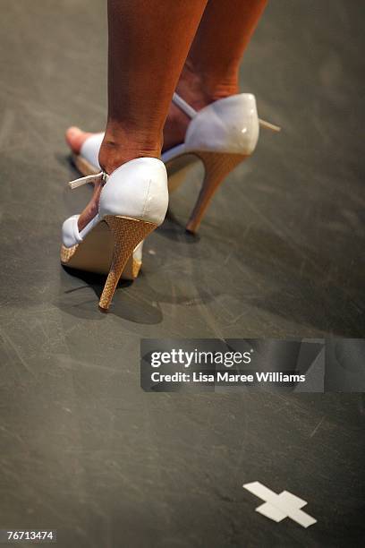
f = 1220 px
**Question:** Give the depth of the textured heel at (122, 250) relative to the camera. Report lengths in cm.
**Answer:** Close to 127.8 cm.

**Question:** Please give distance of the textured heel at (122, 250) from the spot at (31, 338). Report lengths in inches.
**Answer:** Close to 5.3 in.

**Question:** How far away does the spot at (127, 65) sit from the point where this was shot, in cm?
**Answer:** Somewhere near 123.1 cm.

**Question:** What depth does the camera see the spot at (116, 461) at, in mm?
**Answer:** Roughly 1128 mm from the viewpoint.

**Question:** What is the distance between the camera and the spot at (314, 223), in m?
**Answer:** 1.641 m.

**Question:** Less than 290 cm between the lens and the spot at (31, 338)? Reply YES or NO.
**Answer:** YES

